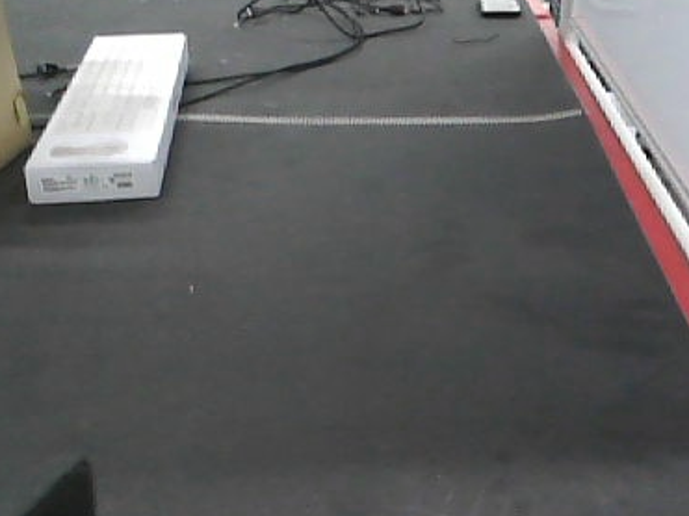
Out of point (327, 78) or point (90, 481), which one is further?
point (327, 78)

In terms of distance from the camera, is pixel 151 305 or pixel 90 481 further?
pixel 151 305

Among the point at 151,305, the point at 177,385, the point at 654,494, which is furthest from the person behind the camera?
the point at 151,305

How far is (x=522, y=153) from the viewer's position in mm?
1172

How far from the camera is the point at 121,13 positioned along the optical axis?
6.305ft

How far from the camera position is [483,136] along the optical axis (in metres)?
1.232

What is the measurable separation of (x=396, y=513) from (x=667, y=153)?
2.110 ft

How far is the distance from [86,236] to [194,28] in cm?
89.2

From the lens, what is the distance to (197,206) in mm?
1059

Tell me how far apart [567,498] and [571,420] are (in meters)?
0.087

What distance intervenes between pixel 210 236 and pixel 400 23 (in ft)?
3.080

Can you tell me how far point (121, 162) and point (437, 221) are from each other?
0.359 m

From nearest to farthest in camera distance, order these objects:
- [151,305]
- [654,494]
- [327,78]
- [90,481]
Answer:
[90,481] → [654,494] → [151,305] → [327,78]

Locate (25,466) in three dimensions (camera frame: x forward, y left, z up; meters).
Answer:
(0.668, 0.224, -0.148)

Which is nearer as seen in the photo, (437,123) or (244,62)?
(437,123)

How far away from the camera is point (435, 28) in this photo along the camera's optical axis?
1735mm

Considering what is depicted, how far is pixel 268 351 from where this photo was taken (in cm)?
78.7

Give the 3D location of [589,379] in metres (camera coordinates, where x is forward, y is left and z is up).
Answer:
(0.727, -0.198, -0.098)

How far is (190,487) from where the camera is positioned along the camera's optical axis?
2.100ft

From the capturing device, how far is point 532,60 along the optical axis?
60.73 inches

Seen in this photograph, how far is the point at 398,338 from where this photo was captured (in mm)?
796

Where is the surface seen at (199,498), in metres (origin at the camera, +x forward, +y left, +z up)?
(0.628, 0.097, -0.163)

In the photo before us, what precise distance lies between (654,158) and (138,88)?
687mm
